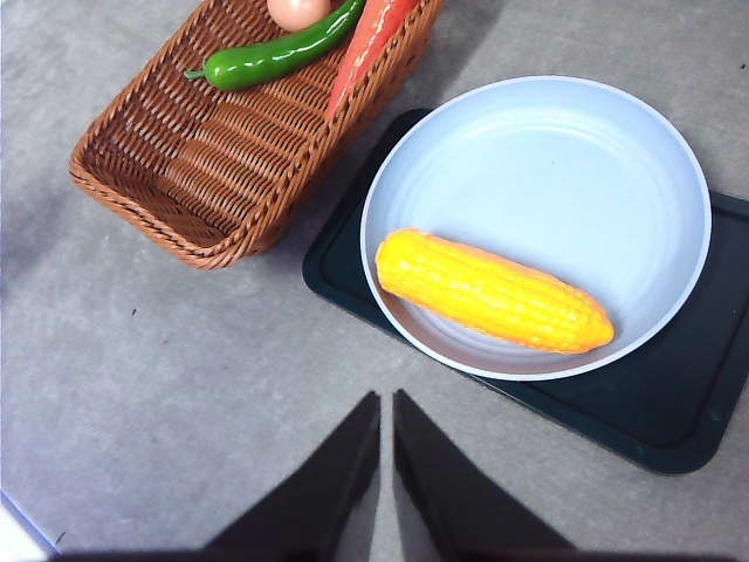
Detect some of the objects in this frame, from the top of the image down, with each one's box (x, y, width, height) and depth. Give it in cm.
brown wicker basket: [69, 0, 373, 268]; 42.0 cm
green chili pepper: [184, 0, 181, 91]; 41.2 cm
red chili pepper: [325, 0, 94, 118]; 35.6 cm
light blue plate: [362, 76, 348, 305]; 33.2 cm
black tray: [303, 110, 446, 363]; 27.3 cm
yellow corn cob: [376, 228, 238, 126]; 28.2 cm

